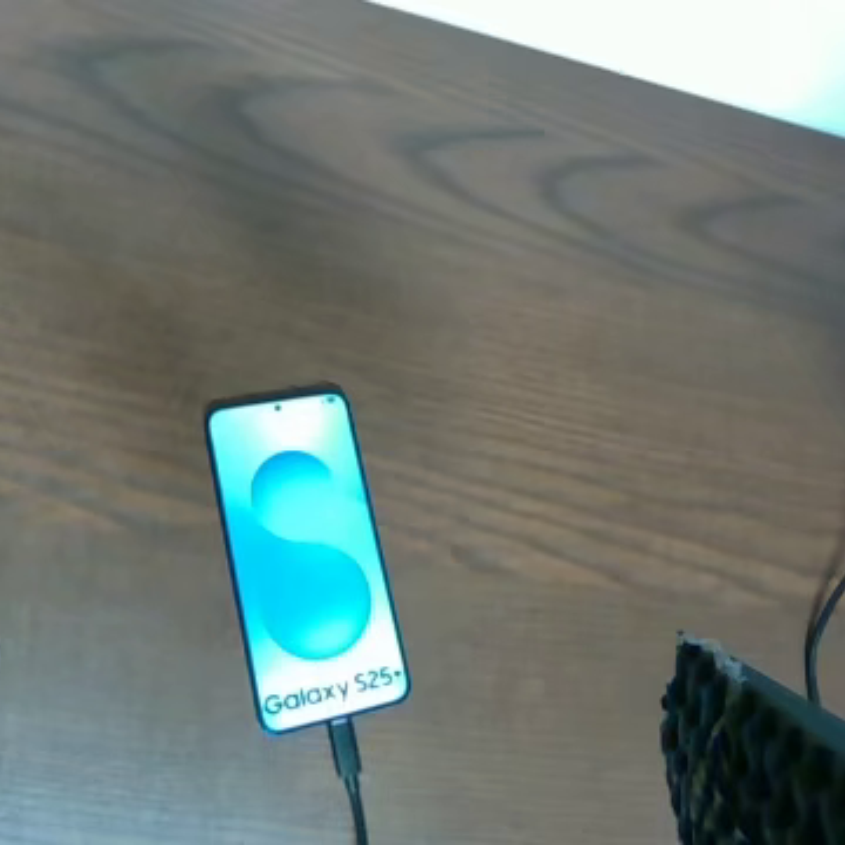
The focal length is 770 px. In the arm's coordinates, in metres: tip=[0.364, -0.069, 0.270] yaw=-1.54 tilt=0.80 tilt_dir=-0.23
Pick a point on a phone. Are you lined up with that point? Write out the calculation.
Phone: pixel (327, 665)
Where the gripper would land, going straight down: (163, 672)
Error right in the picture ~ 0.076 m
Error up in the picture ~ 0.005 m
Picture right, in the arm's axes = (cos(yaw), sin(yaw)) = (cos(-1.54), sin(-1.54)) = (0.031, -1.000)
Picture up, in the arm's axes = (-sin(yaw), cos(yaw)) = (1.000, 0.031)
Move = error right * picture right + error up * picture up = 0.076 * (0.031, -1.000) + 0.005 * (1.000, 0.031) = (0.007, -0.076) m
New position = tip + move = (0.364, -0.069) + (0.007, -0.076) = (0.371, -0.145) m
Distance to move = sqrt(0.007**2 + (-0.076)**2) = 0.076 m
Lined up (within 0.02 m)? 0.076 >= 0.02, so no
